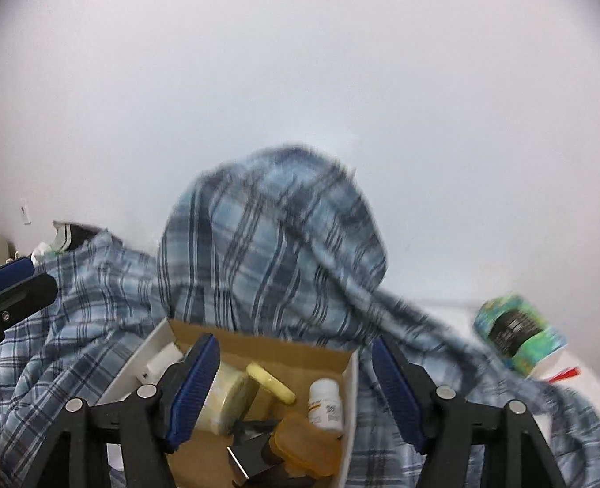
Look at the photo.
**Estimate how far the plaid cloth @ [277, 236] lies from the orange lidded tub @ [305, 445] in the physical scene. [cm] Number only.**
18.7

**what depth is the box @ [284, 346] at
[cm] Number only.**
28.5

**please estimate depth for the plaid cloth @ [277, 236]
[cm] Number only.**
25.6

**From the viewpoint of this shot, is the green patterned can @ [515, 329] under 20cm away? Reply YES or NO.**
NO

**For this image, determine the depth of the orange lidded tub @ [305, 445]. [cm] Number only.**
17.0

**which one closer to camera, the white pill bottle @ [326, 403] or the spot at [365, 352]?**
white pill bottle @ [326, 403]

